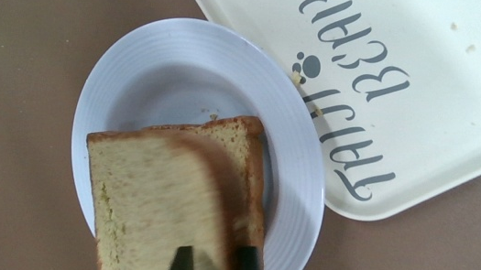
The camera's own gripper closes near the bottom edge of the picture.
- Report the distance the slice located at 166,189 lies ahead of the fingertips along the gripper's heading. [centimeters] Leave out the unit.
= 2.7
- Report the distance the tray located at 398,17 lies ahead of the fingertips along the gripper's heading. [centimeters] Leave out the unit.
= 6.1
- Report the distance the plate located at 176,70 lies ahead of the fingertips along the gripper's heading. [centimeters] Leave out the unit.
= 11.2
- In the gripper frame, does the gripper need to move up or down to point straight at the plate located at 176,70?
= up
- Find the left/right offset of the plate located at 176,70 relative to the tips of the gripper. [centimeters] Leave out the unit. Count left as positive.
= 3.6
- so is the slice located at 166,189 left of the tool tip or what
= yes
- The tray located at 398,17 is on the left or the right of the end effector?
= right
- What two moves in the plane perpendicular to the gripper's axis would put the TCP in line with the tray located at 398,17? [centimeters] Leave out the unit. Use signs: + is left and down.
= (-10.6, -12.4)
